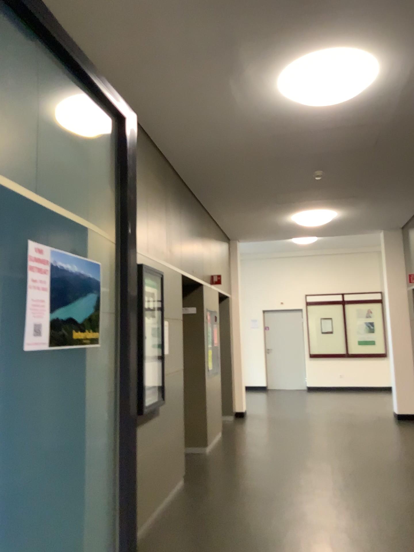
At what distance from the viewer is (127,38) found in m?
2.60

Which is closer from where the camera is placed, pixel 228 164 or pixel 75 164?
pixel 75 164

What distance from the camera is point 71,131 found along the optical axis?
2.46 m

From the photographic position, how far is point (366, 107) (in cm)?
343

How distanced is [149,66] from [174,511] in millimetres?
3312

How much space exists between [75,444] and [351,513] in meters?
2.95

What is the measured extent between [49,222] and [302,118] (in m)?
2.72

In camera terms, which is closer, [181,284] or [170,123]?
[170,123]

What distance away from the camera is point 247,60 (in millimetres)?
2816

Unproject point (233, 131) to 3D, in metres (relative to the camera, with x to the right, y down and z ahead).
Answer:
(0.21, -1.18, 3.76)

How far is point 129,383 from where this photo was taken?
1.75m

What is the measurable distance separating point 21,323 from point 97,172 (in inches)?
30.4

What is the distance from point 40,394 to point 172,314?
317cm

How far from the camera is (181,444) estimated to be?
180 inches

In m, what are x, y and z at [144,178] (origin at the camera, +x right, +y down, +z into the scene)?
(-0.53, -0.80, 3.83)

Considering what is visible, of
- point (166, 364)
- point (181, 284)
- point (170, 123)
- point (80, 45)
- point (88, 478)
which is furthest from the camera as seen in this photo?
point (181, 284)

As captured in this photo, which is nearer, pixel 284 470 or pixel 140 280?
pixel 140 280

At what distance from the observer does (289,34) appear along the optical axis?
259 centimetres

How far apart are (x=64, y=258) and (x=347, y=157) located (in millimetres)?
3608

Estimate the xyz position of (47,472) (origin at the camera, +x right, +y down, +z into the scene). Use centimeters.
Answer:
(-45, 56, 128)

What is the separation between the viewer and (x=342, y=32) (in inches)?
102

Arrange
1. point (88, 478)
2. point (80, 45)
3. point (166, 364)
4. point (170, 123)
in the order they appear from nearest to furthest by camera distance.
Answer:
point (88, 478) < point (80, 45) < point (170, 123) < point (166, 364)

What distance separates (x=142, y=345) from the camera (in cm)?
311
